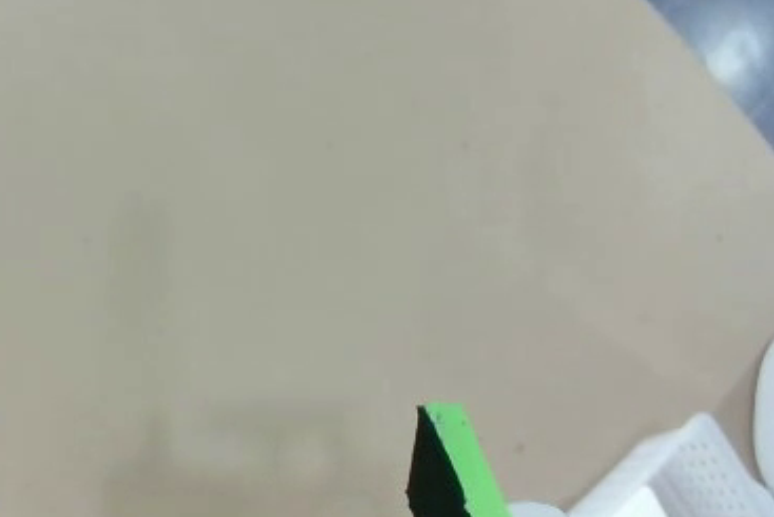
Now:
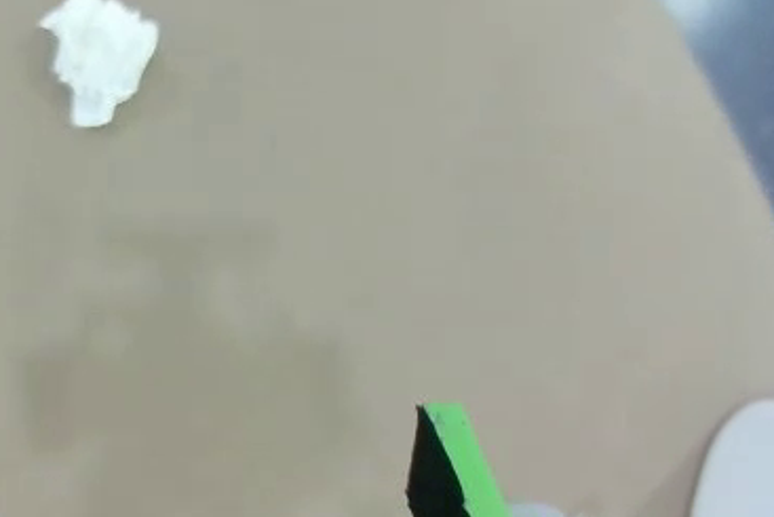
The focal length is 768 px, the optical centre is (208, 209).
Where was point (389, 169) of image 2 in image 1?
[428, 152]
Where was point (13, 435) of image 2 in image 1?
[127, 403]
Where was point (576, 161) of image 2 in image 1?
[589, 130]
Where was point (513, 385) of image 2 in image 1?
[563, 324]
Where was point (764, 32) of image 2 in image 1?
out of view
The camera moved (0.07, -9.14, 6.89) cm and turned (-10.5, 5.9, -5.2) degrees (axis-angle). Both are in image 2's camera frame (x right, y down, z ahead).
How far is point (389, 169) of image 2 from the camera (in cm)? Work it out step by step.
In image 1: (428, 152)
Lens distortion: small
Corrected for the turn = (428, 152) rotated by (10.5, -5.9, 5.2) degrees = (360, 27)
Shift in y = 27 − 169 = -142 px
Pixels from centre = 27 − 209 = -182 px
Depth = (focal length × move down − pixels from centre × move ahead) ÷ shift = (768 × (-9.14) − (-182) × 6.89) ÷ (-142) = (-7019.52 − (-1253.98)) ÷ (-142) = -5765.54 ÷ (-142) = 40.6 cm
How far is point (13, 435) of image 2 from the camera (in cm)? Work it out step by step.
In image 1: (127, 403)
Lens distortion: too large to triangulate
Depth by eye ≈ 38.0 cm
